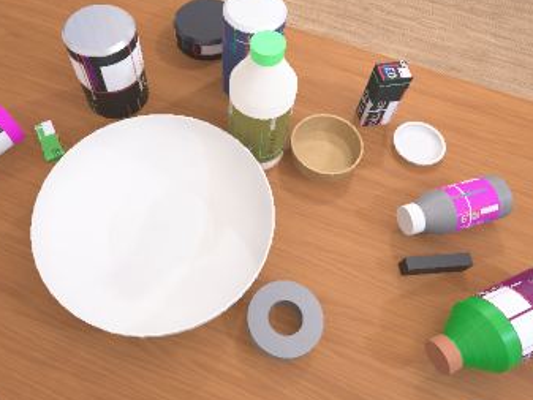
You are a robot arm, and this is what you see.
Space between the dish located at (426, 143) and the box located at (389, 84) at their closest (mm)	13 mm
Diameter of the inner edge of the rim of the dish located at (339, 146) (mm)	74 mm
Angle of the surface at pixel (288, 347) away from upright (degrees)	90 deg
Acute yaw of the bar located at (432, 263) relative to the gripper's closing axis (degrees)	5 deg
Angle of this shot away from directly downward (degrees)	27 deg
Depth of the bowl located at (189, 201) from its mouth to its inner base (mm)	52 mm
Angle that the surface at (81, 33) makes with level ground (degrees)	0 deg
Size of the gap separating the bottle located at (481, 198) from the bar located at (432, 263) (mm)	20 mm
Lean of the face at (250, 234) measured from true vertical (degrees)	56 deg
